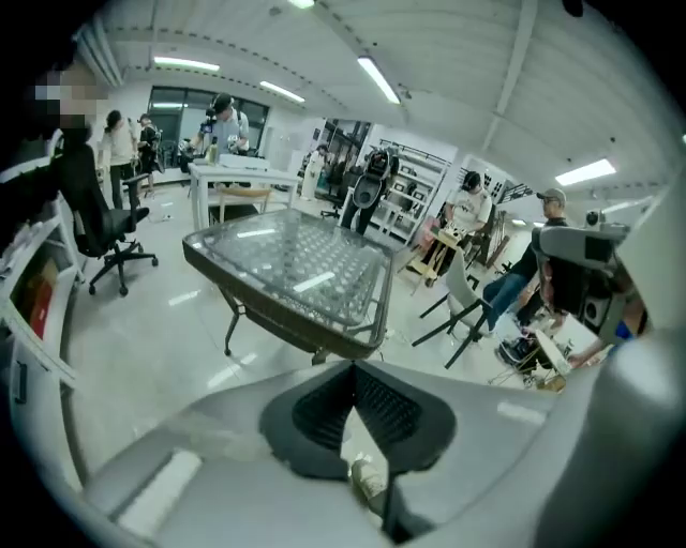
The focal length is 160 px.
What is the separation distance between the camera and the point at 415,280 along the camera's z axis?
205.3 centimetres

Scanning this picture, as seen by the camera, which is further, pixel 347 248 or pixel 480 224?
pixel 480 224

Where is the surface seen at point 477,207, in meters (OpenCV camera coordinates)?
(1.435, -0.774, 1.402)

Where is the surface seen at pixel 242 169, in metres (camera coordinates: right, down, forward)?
(-0.673, -0.706, 0.834)

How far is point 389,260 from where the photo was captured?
66.5cm

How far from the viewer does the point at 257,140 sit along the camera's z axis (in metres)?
3.561

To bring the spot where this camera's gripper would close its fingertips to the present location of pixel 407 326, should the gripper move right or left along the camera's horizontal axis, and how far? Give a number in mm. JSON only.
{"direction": "right", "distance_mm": 520}

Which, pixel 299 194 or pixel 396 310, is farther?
pixel 299 194

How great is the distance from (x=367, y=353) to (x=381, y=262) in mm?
391

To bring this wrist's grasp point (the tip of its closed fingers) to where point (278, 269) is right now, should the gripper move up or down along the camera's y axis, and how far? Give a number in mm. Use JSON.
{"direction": "up", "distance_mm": 74}

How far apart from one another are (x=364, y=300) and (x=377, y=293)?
2.27 inches

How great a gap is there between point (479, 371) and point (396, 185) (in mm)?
3517

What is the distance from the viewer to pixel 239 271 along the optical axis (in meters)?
0.326

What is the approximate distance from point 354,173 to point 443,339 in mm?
2935

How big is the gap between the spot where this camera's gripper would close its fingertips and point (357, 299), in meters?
0.283

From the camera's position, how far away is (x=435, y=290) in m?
2.025

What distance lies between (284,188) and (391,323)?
463.1cm

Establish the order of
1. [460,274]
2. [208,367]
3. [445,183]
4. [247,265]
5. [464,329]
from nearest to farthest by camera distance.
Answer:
1. [247,265]
2. [208,367]
3. [460,274]
4. [464,329]
5. [445,183]

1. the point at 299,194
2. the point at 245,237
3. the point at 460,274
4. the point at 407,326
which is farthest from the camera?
the point at 299,194

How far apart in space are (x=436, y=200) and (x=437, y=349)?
10.264ft

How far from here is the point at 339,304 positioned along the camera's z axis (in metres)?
0.355

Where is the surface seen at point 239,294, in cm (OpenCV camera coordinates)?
(-23.8, 3.9, 32.3)

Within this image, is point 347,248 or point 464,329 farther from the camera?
point 464,329

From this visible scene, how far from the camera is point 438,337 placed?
1300 millimetres

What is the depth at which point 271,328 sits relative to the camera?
0.584 meters

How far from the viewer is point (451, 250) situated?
1.868 metres

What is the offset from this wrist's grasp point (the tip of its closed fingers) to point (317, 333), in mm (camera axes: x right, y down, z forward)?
(-62, 54, 189)
